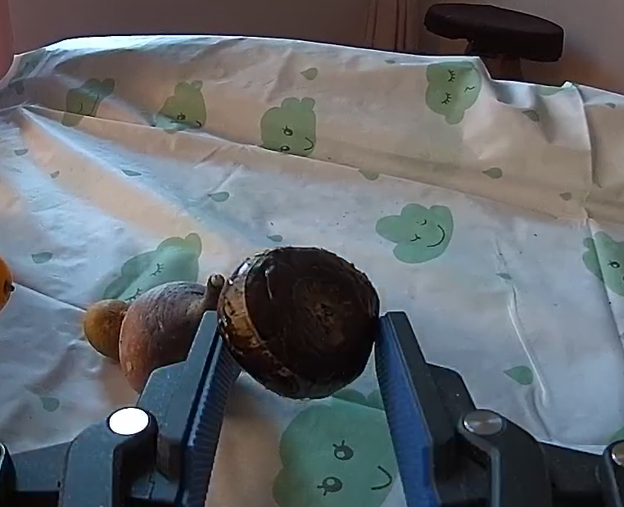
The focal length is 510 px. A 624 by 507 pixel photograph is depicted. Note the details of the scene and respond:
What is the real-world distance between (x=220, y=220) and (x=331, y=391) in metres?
0.19

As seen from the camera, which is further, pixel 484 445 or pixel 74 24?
pixel 74 24

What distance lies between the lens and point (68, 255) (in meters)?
0.26

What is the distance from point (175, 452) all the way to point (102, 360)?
14.1cm

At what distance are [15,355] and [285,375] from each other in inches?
6.29

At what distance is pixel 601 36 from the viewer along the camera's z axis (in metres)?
1.86

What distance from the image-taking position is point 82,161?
0.33 m

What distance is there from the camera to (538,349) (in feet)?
0.69

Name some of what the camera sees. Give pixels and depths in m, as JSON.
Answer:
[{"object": "dark brown fruit", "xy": [299, 321], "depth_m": 0.105}]

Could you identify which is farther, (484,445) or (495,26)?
(495,26)

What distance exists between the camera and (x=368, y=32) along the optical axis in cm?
219.1

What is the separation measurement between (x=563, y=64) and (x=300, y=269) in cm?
242.8

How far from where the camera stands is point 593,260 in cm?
26.1

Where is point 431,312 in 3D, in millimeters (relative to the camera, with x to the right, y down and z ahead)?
(56, 28, 231)

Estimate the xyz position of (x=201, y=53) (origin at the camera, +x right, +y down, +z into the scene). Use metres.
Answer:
(-0.092, -0.166, 0.389)

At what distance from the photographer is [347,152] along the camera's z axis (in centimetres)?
34.5

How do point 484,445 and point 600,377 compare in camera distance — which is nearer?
point 484,445

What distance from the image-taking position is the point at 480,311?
9.07 inches
